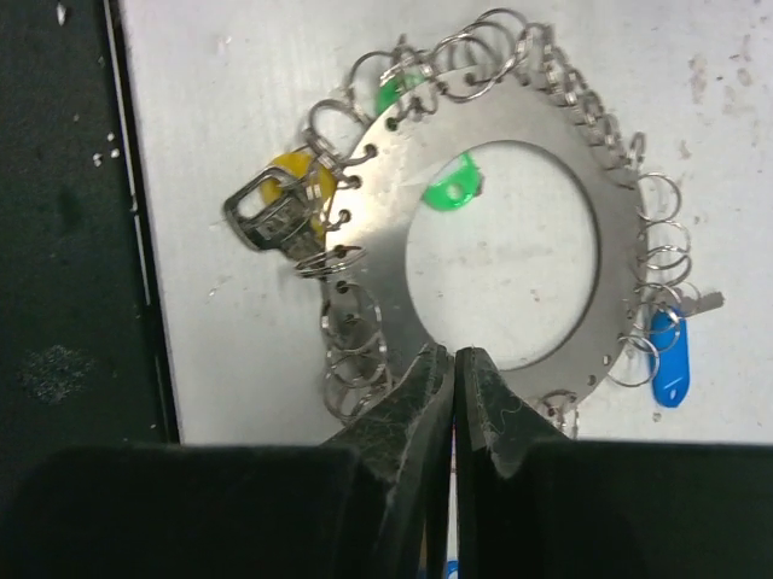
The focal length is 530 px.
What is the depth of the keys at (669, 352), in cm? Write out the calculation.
Real size: about 5.0 cm
Opposite edges: (653, 394), (692, 297)
Size in the image = sqrt((692 - 653)^2 + (394 - 297)^2) = 105 px
Distance from the camera = focal length * real size / size in the image = 530 * 5.0 / 105 = 25.2 cm
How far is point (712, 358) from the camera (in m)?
0.259
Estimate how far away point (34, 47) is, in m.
0.134
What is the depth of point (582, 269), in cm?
21.9
